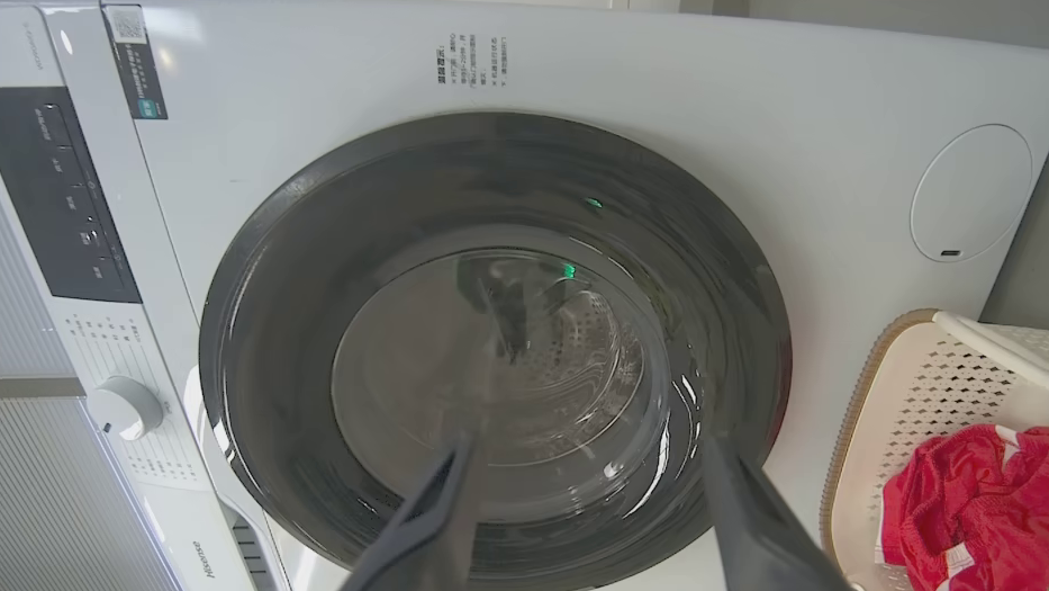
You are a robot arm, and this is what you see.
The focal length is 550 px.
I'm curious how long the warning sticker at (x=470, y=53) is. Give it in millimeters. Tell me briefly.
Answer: I'd put the warning sticker at (x=470, y=53) at 47 mm.
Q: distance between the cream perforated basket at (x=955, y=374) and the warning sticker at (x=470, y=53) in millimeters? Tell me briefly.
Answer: Roughly 464 mm in a straight line.
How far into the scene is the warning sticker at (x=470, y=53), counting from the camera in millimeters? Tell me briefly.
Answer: Close to 356 mm.
